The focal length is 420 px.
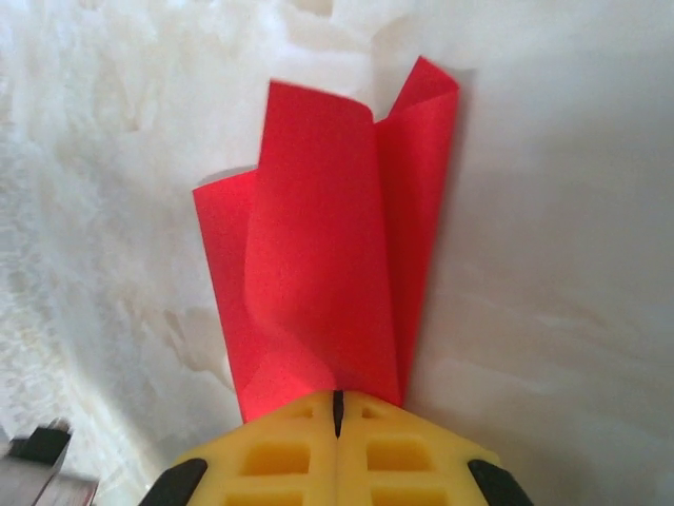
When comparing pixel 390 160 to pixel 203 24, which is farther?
pixel 203 24

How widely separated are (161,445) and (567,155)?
0.637ft

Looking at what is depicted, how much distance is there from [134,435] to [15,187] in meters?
0.165

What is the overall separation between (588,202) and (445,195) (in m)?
0.022

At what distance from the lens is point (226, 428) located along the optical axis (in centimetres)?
14.3

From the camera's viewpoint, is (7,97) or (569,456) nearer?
(569,456)

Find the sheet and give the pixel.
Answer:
(326, 264)

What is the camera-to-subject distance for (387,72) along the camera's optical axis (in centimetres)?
7.6

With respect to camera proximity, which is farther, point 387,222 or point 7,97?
point 7,97

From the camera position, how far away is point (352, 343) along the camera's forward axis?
86 millimetres

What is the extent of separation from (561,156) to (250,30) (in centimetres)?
7.5

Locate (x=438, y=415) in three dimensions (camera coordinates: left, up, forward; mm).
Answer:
(-21, -33, 85)

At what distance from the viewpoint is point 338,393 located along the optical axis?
0.089 meters

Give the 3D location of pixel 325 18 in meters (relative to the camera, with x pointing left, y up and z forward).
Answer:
(0.002, 0.048, 0.082)

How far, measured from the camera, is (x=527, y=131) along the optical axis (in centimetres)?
6.4

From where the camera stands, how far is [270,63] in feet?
0.310

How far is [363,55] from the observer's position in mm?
79

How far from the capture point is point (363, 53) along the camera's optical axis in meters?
0.079
